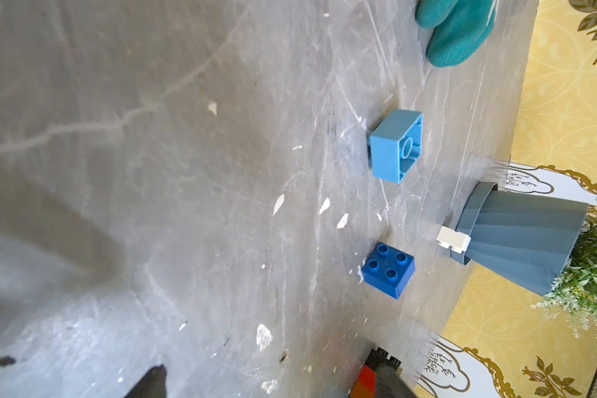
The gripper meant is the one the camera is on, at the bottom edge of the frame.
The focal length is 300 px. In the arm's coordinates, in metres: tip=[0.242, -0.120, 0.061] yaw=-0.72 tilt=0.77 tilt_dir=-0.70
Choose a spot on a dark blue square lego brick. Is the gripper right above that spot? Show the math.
Dark blue square lego brick: pixel (390, 266)
Spot straight below the gripper: (180, 298)
Offset right in the picture ≈ 0.173 m
Offset up in the picture ≈ -0.058 m, ignoring height (the point only appears above the landing spot because of the viewpoint)
Picture right, in the arm's axes = (cos(yaw), sin(yaw)) = (cos(-0.72), sin(-0.72)) = (0.752, -0.659)
Picture up, in the arm's axes = (-sin(yaw), cos(yaw)) = (0.659, 0.752)
Move = offset right × picture right + offset up × picture up = 0.173 × (0.752, -0.659) + (-0.058) × (0.659, 0.752) = (0.092, -0.158) m
Target = tip + move = (0.242, -0.120) + (0.092, -0.158) = (0.334, -0.278) m
Length of the move = √(0.092² + (-0.158)²) = 0.183 m
Lined up (within 0.02 m)? 0.183 ≥ 0.02, so no
